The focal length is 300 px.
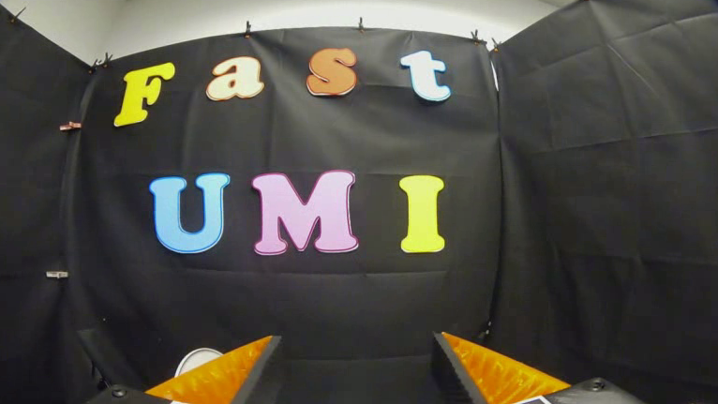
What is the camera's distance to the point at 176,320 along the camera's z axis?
0.948 m

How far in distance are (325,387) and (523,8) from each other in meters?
2.522

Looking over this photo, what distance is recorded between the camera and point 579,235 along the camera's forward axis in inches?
30.71

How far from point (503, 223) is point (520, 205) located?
10.9 centimetres

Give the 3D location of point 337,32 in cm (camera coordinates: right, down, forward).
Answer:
(-9.0, -82.7, 108.7)

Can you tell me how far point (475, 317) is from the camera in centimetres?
108.8

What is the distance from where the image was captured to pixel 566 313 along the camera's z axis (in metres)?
0.775

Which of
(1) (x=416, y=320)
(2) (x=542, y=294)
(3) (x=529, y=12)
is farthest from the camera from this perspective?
(3) (x=529, y=12)

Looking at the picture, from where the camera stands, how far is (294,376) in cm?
98.7

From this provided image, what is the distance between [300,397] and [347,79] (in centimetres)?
149.4

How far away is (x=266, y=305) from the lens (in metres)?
1.003

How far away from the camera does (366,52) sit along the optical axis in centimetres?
109.7

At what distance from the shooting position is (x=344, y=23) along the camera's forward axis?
3.655 feet

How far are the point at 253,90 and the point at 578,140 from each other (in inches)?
46.75

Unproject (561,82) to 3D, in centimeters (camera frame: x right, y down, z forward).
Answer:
(73.4, -50.4, 82.2)

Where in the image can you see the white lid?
(199, 358)

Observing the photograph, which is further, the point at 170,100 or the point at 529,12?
the point at 529,12

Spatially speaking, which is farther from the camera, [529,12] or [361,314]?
[529,12]
